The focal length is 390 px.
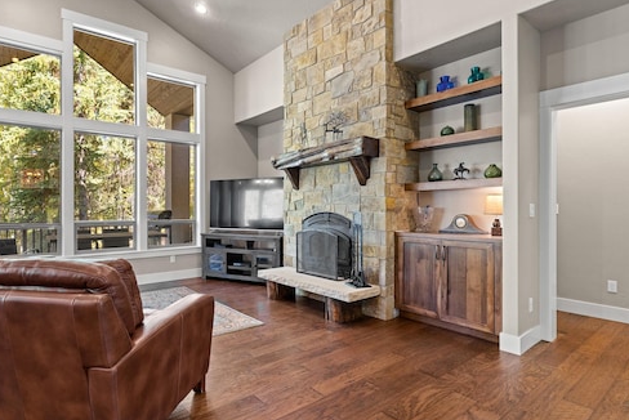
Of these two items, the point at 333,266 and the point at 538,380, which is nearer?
the point at 538,380

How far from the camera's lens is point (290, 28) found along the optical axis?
17.4ft

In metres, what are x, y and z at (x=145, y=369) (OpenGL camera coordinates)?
(-0.76, -0.71, -1.70)

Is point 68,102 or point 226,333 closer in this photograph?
point 226,333

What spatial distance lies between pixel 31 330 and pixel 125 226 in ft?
15.4

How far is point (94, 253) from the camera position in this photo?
18.0 feet

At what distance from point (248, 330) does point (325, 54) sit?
11.0 feet

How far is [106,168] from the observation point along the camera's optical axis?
5612 mm

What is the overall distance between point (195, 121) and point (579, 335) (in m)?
5.93

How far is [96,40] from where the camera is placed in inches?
216

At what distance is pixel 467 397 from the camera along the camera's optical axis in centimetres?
253

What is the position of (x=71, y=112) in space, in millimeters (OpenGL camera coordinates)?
(-3416, 1366, -5184)

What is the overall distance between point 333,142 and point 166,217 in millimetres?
3365

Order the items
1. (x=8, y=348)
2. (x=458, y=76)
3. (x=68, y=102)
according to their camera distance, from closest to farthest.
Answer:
(x=8, y=348) < (x=458, y=76) < (x=68, y=102)

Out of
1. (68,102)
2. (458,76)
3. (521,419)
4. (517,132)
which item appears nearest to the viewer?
(521,419)

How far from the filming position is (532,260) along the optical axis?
140 inches

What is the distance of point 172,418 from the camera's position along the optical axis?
7.23 feet

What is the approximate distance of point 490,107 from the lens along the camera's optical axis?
391 cm

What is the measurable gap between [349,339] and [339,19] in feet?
11.8

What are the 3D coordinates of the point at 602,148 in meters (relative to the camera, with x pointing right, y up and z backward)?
(3.09, 0.66, -4.33)

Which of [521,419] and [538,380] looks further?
[538,380]

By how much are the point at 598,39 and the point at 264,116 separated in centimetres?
454

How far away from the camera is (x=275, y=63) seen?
236 inches
